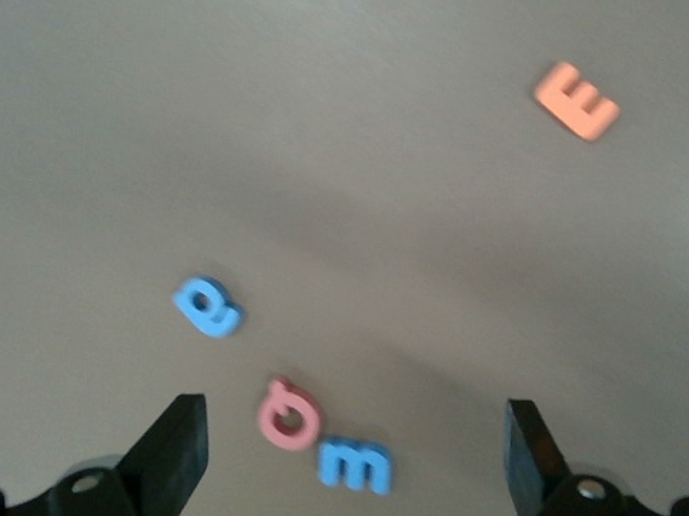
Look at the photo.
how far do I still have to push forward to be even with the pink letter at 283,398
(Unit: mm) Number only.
123

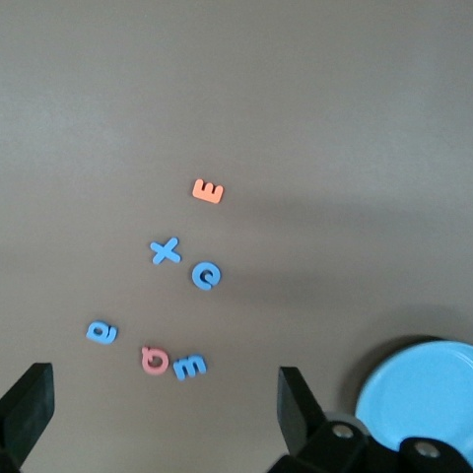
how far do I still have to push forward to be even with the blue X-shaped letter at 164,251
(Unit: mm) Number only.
281

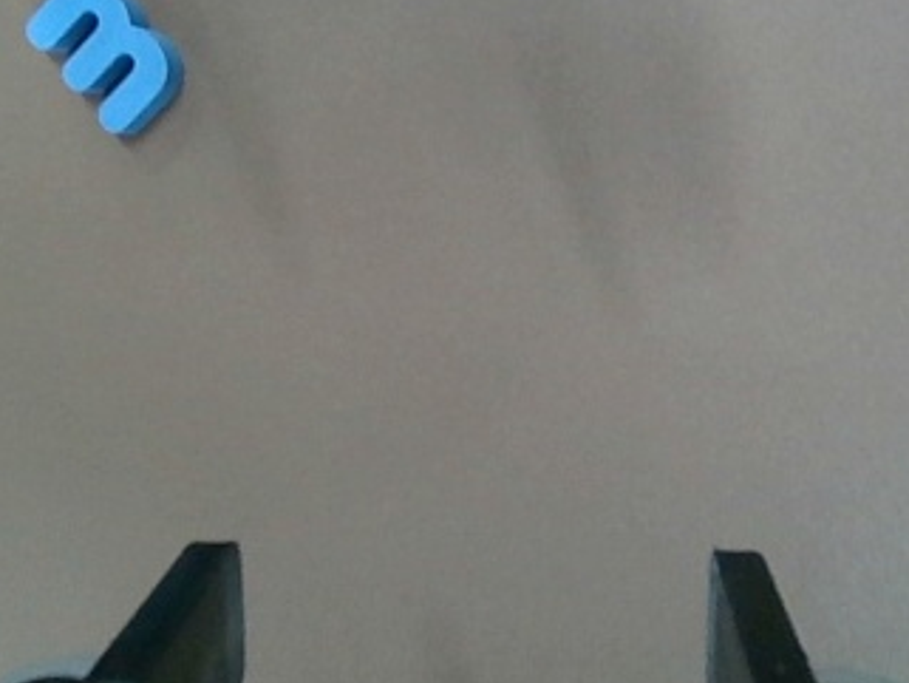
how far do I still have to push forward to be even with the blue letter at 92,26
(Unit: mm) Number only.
111

